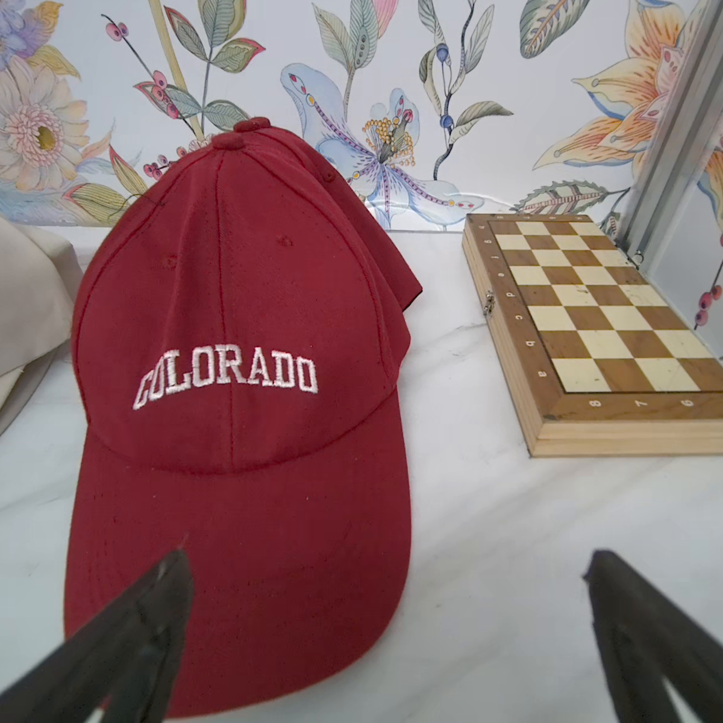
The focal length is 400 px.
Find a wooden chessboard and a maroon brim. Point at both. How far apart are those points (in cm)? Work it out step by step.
Wooden chessboard: pixel (616, 380), depth ≈ 23.3 cm
Maroon brim: pixel (290, 533), depth ≈ 17.2 cm
Offset across the image ≈ 18.2 cm
Depth offset = 23.3 − 17.2 = 6.1 cm
Total distance = √(offset across the image² + depth offset²) = √(18.2² + 6.1²) = 19.2 cm
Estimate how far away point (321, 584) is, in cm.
16.5
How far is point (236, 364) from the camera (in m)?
0.177
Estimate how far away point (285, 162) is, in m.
0.215
